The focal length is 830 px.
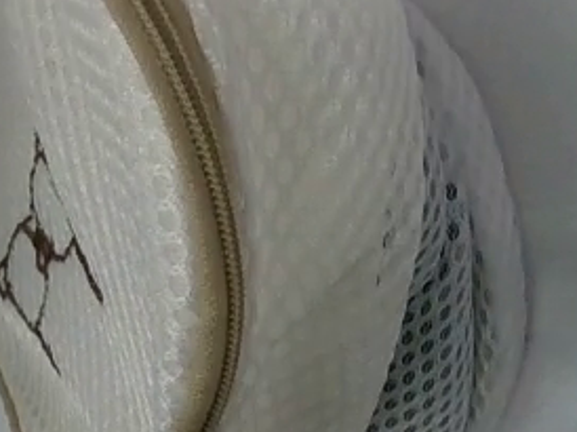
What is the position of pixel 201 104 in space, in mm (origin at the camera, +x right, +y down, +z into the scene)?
(-12, -15, 114)

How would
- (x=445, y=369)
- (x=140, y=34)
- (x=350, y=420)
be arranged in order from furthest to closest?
(x=445, y=369)
(x=350, y=420)
(x=140, y=34)

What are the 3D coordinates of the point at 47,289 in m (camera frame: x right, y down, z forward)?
(-0.052, 0.015, 0.173)

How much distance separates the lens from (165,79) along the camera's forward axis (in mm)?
114

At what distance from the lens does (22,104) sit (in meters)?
0.164

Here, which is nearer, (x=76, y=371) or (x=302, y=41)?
(x=302, y=41)

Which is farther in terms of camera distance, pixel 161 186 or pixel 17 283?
pixel 17 283

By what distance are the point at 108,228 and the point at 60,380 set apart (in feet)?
0.183

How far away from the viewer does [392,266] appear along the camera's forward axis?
0.487 ft

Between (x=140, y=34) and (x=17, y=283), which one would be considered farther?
(x=17, y=283)

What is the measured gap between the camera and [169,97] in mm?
114

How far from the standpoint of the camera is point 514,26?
0.644 feet

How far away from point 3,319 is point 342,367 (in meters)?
0.100

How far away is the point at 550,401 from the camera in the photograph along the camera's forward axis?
0.207 metres

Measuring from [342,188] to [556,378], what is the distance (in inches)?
3.96

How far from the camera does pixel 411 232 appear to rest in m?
0.151

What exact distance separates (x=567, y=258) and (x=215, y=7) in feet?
0.373

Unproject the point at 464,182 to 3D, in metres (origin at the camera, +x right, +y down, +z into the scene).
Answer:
(0.038, -0.007, 0.191)

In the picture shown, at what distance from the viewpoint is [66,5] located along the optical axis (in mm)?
134

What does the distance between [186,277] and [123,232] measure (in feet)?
0.066

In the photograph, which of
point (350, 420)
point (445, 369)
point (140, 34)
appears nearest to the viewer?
point (140, 34)

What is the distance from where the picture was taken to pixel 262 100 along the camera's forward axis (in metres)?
0.121

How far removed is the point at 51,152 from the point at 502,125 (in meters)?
0.105
